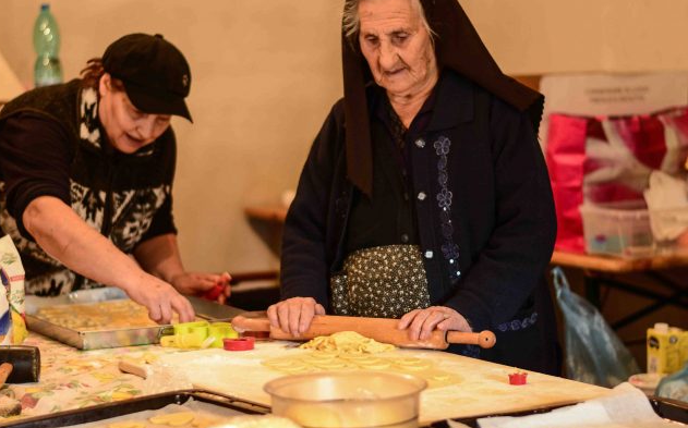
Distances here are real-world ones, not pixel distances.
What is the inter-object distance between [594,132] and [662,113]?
0.39 metres

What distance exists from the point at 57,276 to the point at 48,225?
0.46 metres

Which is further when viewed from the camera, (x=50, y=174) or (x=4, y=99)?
(x=4, y=99)

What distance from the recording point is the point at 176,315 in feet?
9.50

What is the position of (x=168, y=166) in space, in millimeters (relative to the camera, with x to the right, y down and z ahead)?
(-537, -147, 3481)

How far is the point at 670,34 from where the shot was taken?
17.0ft

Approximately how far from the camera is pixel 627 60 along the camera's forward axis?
5.40 meters

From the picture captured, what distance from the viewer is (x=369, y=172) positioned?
9.30 ft

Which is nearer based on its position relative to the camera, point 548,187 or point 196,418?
point 196,418

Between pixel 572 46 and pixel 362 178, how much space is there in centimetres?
312

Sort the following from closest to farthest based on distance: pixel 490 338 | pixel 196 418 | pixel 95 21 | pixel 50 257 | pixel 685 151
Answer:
pixel 196 418 < pixel 490 338 < pixel 50 257 < pixel 685 151 < pixel 95 21

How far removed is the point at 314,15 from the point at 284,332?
4.23 m

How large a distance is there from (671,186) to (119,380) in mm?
3048

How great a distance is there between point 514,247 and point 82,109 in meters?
1.29

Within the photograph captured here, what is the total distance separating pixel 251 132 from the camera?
257 inches

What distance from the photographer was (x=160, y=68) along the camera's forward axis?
10.1ft

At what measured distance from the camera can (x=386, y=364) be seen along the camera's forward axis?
7.72 feet

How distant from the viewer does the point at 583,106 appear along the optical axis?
487cm

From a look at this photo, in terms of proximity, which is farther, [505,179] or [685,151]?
[685,151]

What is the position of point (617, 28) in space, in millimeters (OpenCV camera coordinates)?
(1294, -877, 5430)

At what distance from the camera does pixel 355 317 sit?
2.63 m

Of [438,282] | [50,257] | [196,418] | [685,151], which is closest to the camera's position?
[196,418]

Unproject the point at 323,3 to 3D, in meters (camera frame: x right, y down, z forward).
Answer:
(-0.12, -1.22, 6.64)
